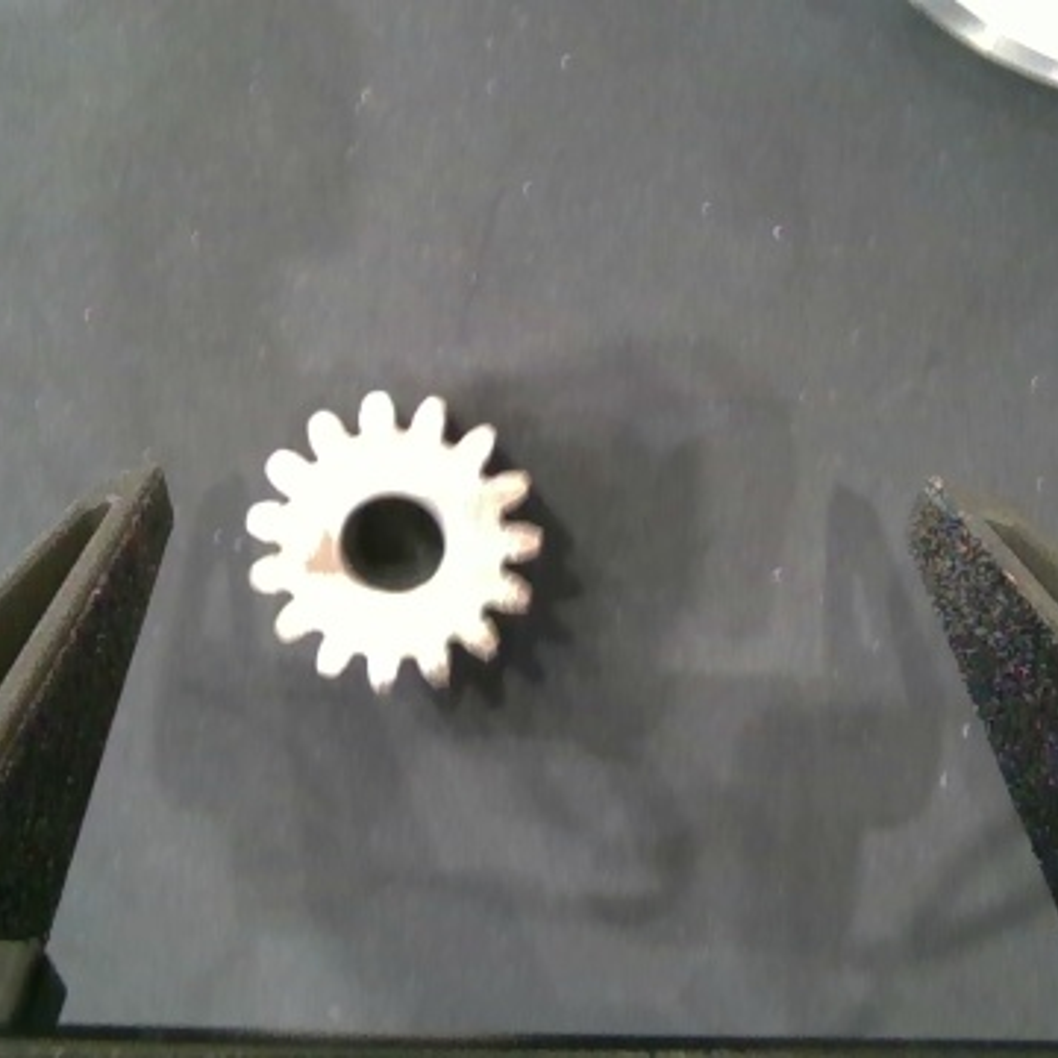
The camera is 6 in above the table.
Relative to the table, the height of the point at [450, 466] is 1 in.
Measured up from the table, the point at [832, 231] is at 0 in.
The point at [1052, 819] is 3 in above the table.
